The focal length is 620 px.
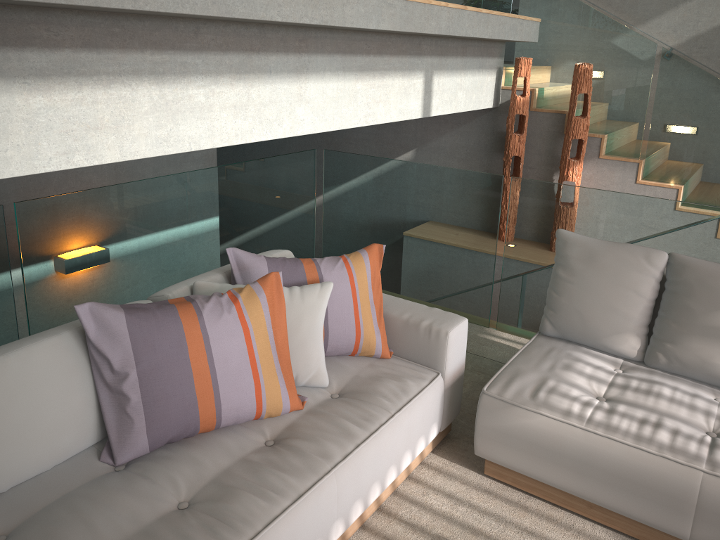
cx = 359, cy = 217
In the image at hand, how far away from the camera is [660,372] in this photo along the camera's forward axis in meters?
2.64

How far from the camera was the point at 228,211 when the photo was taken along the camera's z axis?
12.4 feet

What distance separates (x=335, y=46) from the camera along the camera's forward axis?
3524 mm

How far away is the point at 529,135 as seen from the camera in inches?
220

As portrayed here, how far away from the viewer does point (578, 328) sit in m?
2.80

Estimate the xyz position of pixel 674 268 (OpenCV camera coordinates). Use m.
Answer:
(1.34, 0.22, 2.65)

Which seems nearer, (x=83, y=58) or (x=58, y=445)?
(x=58, y=445)

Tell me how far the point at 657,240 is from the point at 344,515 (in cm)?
219

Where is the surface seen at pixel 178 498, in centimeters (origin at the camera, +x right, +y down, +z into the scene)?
(-53, 82, 183)

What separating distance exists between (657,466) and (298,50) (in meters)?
2.47

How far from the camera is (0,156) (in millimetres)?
2110

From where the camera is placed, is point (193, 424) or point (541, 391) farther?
point (541, 391)

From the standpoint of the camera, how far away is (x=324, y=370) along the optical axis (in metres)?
2.42

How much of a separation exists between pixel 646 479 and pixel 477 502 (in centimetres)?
63

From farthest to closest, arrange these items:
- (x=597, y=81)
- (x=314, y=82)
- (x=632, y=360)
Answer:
1. (x=597, y=81)
2. (x=314, y=82)
3. (x=632, y=360)

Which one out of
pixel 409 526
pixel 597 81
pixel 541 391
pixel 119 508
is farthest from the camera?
pixel 597 81

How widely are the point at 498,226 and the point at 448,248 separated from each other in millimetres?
379

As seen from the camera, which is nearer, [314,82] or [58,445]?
[58,445]

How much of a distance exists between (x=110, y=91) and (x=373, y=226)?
2207 mm

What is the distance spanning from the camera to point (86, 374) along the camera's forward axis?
6.62ft

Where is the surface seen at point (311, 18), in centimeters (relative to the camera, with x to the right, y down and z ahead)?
(-22, -92, 287)

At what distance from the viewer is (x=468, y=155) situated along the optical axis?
5.97 meters

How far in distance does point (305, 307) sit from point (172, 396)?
622 mm
